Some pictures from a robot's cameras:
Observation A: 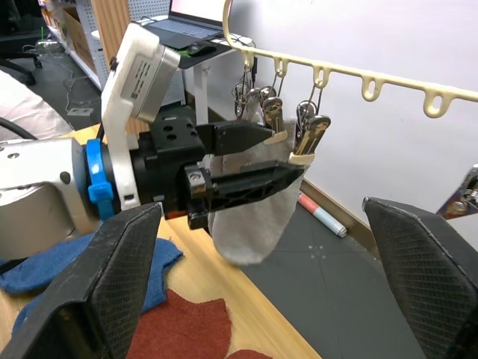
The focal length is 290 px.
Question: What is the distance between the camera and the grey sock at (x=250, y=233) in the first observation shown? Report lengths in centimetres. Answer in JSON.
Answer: {"value_cm": 31.7}

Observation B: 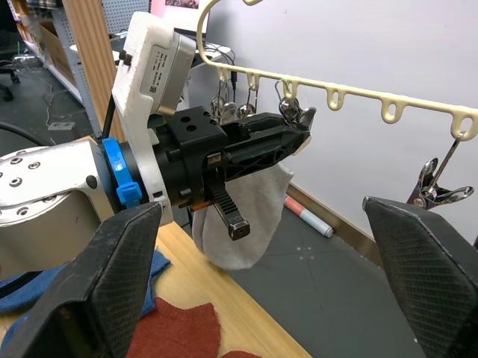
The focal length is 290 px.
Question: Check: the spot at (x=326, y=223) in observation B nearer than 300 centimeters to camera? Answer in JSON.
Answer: {"value": true}

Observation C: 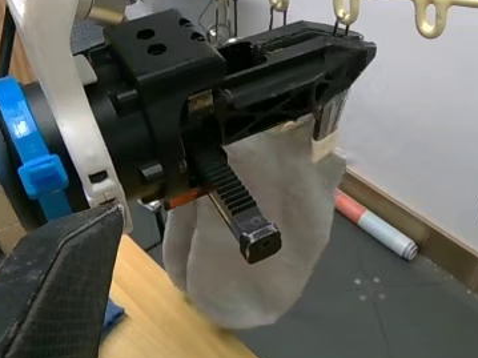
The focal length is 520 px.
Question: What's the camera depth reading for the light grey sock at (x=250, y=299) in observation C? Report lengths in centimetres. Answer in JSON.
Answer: {"value_cm": 33.3}

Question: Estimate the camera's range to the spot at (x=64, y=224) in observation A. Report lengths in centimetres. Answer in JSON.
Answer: {"value_cm": 15.7}

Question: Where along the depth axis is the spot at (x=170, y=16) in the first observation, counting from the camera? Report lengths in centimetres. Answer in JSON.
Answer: {"value_cm": 128.5}

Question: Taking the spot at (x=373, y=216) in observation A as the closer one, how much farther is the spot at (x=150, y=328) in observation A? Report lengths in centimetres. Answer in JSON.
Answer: {"value_cm": 19.6}

